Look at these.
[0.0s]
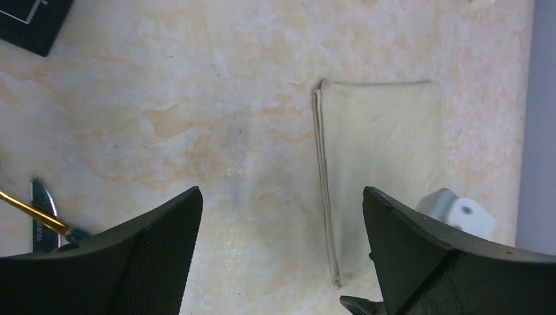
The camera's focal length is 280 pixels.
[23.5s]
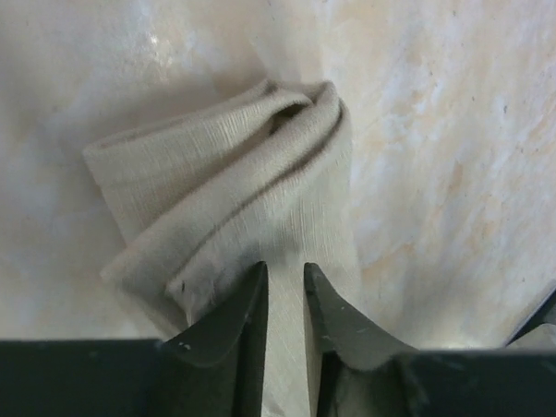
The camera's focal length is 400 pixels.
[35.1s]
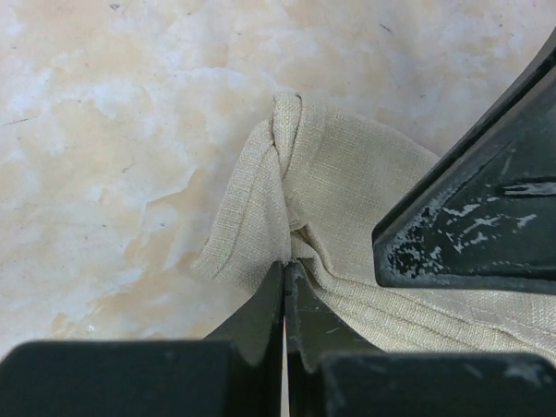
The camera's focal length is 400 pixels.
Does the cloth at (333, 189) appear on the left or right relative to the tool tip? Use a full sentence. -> To grasp the cloth at (333, 189), the jaws have to slide right.
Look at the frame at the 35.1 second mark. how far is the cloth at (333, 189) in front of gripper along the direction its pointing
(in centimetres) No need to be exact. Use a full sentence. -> Projected onto the approach axis, the distance from the fingertips to the cloth at (333, 189) comes to 4 centimetres.
